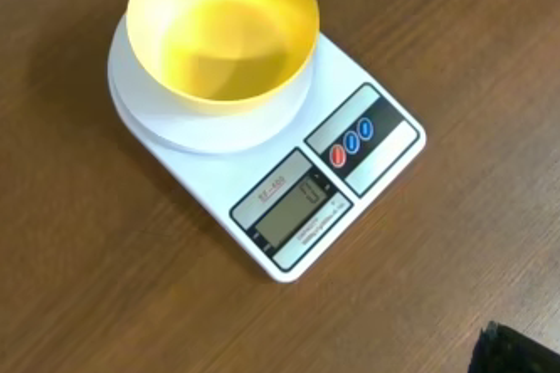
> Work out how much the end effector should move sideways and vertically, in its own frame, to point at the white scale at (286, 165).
Right: 42 millimetres / down: 98 millimetres.
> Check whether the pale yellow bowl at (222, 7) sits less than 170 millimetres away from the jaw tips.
No.
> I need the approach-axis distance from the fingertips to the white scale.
263 millimetres.
